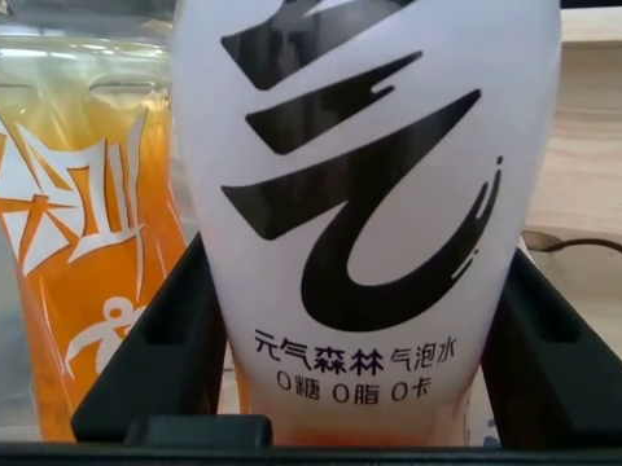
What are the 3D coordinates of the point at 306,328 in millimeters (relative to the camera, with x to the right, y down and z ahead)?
(-1, 16, 72)

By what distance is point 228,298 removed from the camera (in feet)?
0.256

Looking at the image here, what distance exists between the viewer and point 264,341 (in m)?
0.077

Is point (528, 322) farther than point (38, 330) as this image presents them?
No

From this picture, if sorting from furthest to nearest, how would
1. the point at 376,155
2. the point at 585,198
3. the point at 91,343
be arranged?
the point at 585,198
the point at 91,343
the point at 376,155

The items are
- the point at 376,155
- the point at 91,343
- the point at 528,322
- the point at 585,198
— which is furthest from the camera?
the point at 585,198

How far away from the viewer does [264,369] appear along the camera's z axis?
80 mm

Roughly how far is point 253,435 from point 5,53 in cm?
10.5

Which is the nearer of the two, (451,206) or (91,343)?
(451,206)

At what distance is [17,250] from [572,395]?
0.139m

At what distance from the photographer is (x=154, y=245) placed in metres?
0.136

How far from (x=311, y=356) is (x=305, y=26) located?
0.052 meters

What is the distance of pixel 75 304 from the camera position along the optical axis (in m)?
0.128

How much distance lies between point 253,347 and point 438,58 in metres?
0.057

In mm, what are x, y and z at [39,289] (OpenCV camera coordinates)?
(-80, 17, 125)

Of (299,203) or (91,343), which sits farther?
(91,343)

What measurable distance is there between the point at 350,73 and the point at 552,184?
0.403 m

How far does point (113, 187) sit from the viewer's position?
0.393 feet

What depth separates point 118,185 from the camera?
0.398 feet

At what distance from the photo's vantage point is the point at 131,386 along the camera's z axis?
0.071 metres

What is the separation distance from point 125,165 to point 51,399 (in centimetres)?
8.8

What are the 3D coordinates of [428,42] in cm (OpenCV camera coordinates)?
(1.5, -2.4, 5.2)

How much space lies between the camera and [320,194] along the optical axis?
6.0 cm
